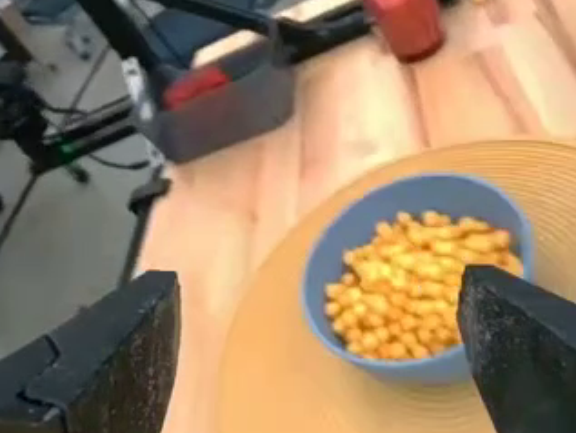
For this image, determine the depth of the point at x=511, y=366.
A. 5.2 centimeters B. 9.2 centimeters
B.
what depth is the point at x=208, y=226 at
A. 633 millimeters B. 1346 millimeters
A.
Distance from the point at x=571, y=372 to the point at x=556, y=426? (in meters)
0.009 meters
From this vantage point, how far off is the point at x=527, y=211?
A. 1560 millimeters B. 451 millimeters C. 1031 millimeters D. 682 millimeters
B.
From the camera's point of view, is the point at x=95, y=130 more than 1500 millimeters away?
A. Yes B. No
B.
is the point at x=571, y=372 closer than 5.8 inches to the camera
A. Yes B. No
A.
